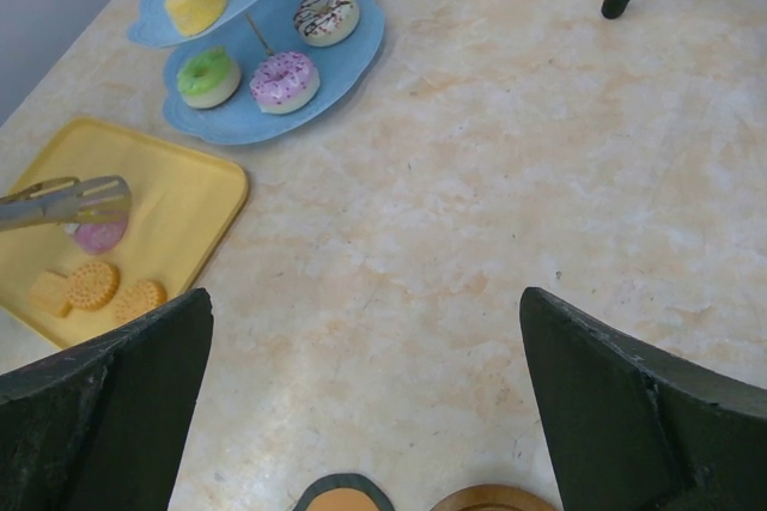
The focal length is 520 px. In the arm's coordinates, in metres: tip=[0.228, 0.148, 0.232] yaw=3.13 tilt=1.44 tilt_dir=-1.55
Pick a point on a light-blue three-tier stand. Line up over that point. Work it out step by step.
Light-blue three-tier stand: at (345, 70)
Going straight down, the gripper lands at: (473, 440)
Error right in the picture ~ -0.088 m
Error up in the picture ~ 0.345 m
Picture right, in the arm's axes = (cos(yaw), sin(yaw)) = (cos(3.13), sin(3.13)) = (-1.000, 0.012)
Picture up, in the arm's axes = (-sin(yaw), cos(yaw)) = (-0.012, -1.000)
Move = error right * picture right + error up * picture up = -0.088 * (-1.000, 0.012) + 0.345 * (-0.012, -1.000) = (0.084, -0.346) m
Target = tip + move = (0.228, 0.148) + (0.084, -0.346) = (0.312, -0.198) m
Distance to move = sqrt(0.084**2 + (-0.346)**2) = 0.356 m
Lined up already (within 0.02 m)? 0.356 >= 0.02, so no
